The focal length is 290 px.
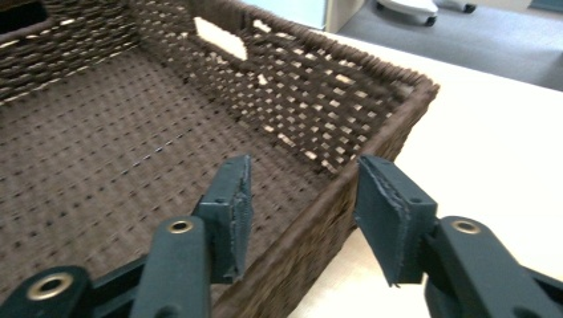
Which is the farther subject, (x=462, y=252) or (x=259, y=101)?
(x=259, y=101)

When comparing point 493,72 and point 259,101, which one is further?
point 493,72

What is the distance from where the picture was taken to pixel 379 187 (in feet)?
0.279

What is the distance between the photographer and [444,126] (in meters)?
0.308

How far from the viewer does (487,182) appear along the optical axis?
0.853ft

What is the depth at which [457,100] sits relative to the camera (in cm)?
33.7

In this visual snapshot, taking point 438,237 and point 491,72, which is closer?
point 438,237

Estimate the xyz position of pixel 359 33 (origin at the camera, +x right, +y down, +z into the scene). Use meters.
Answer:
(0.448, -0.717, 1.645)

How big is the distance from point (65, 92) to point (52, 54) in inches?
1.68

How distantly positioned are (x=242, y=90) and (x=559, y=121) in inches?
13.50

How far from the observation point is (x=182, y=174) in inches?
10.24

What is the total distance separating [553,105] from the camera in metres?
0.330

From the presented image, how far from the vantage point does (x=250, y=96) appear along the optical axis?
28.2 centimetres

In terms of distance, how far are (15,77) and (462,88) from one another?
50.9cm

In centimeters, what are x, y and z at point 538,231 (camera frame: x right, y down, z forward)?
(20.6, 5.8, 22.9)

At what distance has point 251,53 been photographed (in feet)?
0.836

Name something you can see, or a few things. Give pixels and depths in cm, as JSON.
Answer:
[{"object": "basket", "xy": [319, 111], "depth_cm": 23.4}]

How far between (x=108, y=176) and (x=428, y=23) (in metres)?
1.931
